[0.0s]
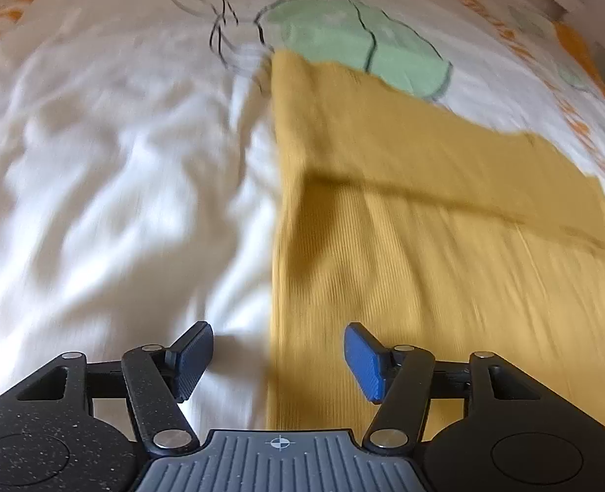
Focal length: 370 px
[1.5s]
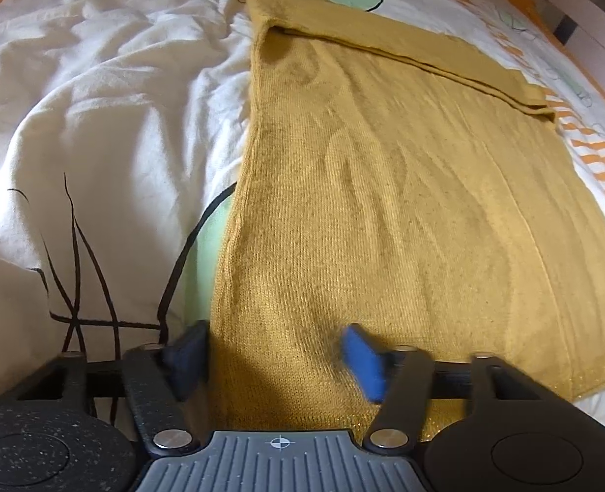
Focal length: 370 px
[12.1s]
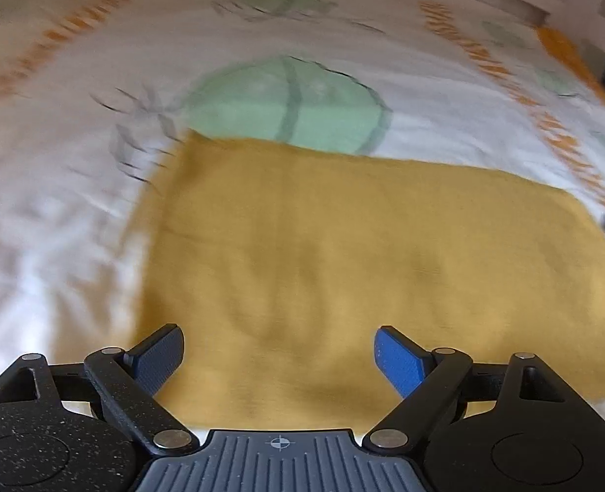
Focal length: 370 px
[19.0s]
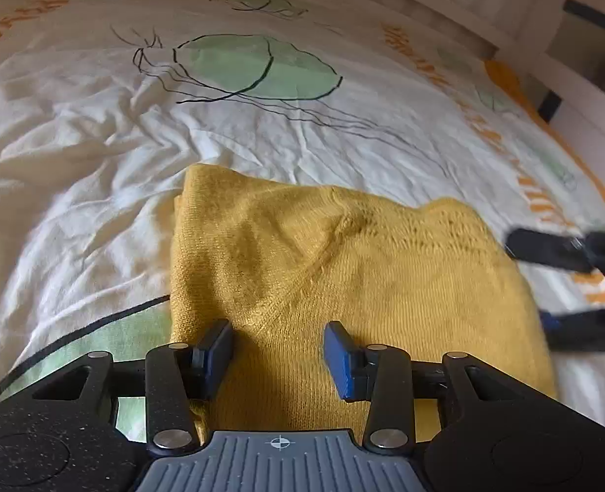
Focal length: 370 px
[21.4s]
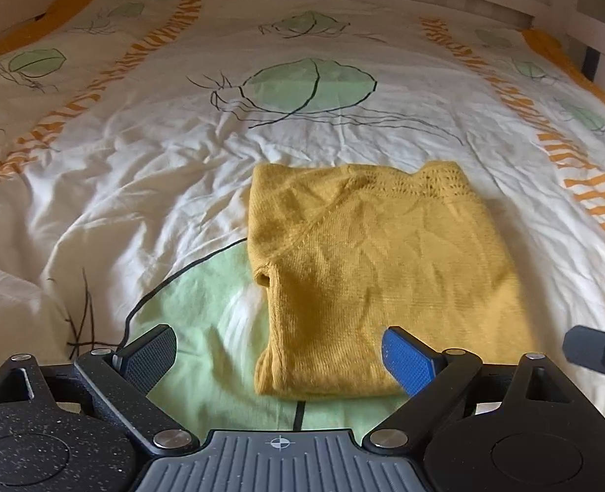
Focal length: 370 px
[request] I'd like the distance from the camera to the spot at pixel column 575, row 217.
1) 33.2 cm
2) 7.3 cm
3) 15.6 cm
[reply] 1)
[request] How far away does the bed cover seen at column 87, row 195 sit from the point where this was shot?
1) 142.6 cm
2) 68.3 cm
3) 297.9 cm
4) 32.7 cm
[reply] 4)
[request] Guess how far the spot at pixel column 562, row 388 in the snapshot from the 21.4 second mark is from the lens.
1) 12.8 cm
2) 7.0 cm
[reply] 2)
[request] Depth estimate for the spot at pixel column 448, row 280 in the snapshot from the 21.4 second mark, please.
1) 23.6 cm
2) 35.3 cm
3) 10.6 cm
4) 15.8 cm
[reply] 1)
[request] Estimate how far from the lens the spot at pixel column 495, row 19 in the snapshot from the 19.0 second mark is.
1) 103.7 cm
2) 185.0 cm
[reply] 1)
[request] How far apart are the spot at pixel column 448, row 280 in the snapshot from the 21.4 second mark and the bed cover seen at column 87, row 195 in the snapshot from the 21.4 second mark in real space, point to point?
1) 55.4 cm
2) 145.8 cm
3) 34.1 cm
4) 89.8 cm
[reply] 3)
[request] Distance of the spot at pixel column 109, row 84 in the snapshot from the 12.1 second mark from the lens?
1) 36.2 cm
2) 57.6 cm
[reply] 1)
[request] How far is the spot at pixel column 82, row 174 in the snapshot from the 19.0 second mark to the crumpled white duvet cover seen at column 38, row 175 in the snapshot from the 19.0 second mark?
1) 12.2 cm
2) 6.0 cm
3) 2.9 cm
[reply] 3)
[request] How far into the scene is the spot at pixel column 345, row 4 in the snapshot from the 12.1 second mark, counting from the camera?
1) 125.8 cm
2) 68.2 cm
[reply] 2)
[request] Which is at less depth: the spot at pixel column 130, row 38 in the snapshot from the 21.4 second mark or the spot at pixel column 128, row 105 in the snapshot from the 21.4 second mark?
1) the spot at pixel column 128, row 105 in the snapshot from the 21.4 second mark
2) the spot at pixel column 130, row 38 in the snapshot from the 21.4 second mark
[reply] 1)
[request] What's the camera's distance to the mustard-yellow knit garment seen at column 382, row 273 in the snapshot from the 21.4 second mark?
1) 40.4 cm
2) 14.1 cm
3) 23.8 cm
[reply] 3)
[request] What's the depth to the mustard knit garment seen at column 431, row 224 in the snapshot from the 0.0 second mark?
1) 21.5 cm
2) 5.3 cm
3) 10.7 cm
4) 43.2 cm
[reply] 1)
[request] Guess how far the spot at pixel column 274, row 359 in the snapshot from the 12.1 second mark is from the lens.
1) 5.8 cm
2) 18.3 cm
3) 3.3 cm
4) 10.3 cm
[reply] 2)
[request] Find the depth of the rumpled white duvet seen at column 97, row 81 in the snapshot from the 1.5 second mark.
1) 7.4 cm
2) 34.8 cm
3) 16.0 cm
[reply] 3)
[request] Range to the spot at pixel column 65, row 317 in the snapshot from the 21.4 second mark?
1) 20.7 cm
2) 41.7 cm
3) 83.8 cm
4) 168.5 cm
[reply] 1)
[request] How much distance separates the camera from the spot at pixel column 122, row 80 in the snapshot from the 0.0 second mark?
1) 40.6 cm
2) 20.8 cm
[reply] 2)
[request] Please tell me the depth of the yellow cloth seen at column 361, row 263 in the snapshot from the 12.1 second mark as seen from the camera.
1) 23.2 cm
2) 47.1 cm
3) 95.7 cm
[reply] 1)
